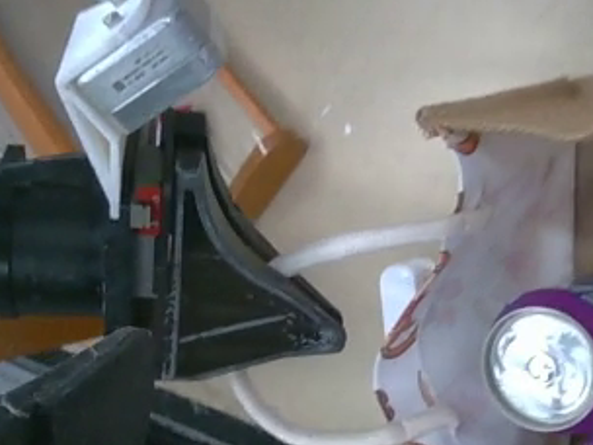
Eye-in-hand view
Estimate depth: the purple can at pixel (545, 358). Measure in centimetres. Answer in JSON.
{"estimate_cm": 32}

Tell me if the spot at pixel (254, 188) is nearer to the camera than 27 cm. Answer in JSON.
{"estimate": false}

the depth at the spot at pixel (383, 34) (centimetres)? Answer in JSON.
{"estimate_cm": 49}

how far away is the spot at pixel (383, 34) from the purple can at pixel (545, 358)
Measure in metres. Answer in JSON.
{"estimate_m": 0.25}

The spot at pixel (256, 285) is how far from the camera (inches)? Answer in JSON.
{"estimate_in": 12}

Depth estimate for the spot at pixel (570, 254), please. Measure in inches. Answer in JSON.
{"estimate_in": 17}

